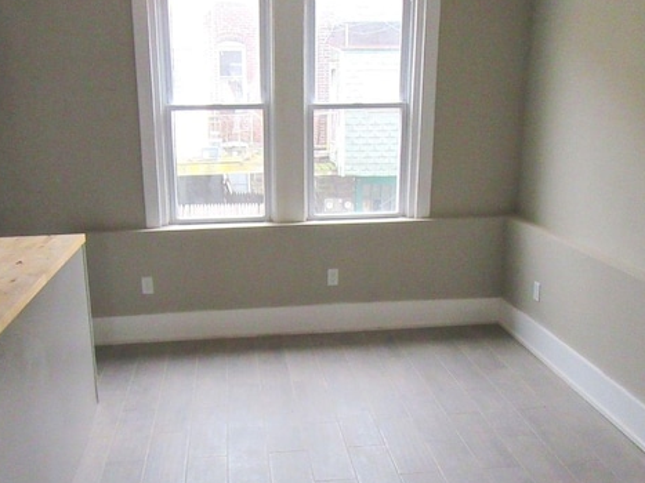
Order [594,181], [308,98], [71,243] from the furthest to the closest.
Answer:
[308,98] → [594,181] → [71,243]

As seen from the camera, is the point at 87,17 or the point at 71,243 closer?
the point at 71,243

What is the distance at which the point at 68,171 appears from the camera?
3698 mm

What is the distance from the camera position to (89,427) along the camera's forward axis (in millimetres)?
2794

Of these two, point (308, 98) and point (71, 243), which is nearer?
point (71, 243)

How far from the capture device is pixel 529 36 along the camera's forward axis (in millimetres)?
4002

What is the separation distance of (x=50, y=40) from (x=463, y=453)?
3.16 meters

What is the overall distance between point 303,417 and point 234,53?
224 cm

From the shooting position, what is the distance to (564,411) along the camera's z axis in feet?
10.3

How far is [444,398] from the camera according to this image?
326 cm

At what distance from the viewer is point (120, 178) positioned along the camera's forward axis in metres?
3.76

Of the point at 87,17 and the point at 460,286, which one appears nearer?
the point at 87,17

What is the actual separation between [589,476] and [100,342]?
2872mm

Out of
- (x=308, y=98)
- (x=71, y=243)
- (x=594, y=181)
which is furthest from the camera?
(x=308, y=98)

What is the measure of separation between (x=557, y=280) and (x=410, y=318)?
1021 mm

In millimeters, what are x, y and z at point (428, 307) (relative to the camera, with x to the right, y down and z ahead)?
(728, 452, 4247)

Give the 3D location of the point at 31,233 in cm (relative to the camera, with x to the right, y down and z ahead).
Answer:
(-181, -5, 372)

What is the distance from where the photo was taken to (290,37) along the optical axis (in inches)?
148

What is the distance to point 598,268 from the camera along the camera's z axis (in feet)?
10.5

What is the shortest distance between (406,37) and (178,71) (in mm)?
1458

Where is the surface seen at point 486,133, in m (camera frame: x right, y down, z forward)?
(1.07, -0.71, 4.10)

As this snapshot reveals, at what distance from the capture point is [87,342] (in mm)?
2866

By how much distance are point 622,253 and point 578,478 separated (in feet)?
3.73
